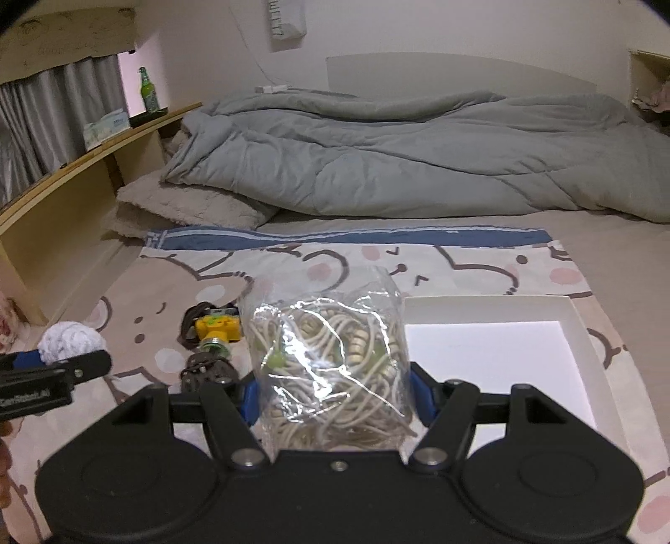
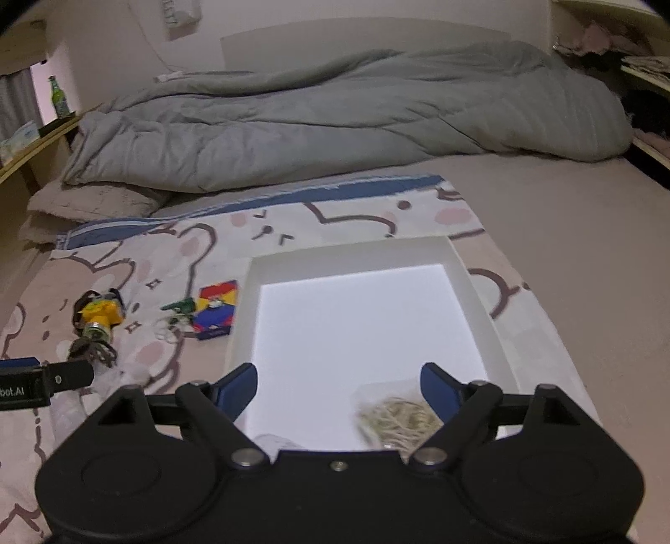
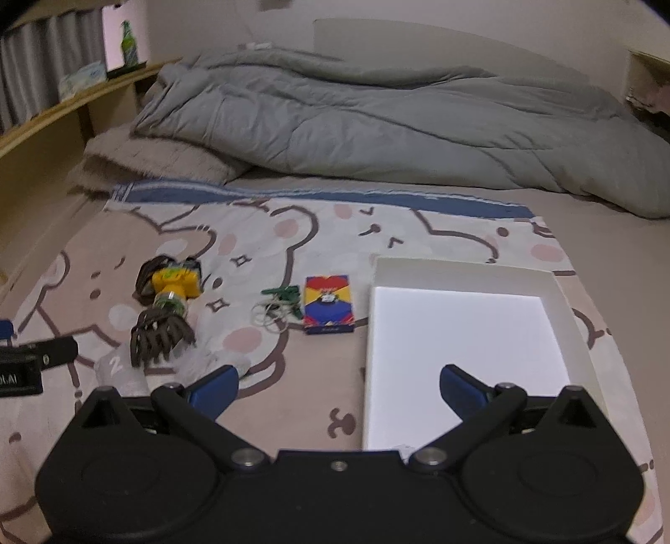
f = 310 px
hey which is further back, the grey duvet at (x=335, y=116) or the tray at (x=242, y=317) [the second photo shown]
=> the grey duvet
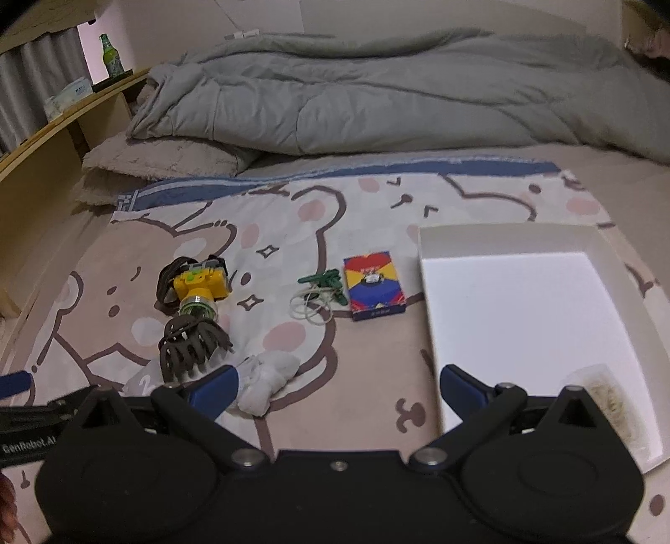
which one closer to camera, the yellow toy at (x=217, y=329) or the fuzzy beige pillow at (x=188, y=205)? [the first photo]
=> the yellow toy
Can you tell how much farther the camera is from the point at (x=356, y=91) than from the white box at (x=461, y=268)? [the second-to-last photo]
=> about 33.5 cm
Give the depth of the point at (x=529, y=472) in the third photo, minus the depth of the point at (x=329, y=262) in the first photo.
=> -52.7 cm
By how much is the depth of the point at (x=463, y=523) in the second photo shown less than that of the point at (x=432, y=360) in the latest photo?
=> 26.0 cm
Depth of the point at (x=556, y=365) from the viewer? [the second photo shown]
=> about 27.2 cm
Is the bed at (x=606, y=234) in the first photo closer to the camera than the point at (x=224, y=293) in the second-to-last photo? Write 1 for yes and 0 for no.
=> 0
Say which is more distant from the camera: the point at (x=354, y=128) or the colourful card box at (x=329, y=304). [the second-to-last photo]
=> the point at (x=354, y=128)
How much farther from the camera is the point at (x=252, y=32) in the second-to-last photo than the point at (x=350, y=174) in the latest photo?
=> 33.6 cm
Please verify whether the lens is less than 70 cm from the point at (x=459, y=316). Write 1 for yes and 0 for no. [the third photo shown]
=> 1
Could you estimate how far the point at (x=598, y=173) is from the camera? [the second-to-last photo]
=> about 60.6 cm
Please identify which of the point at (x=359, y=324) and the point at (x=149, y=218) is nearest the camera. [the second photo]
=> the point at (x=359, y=324)
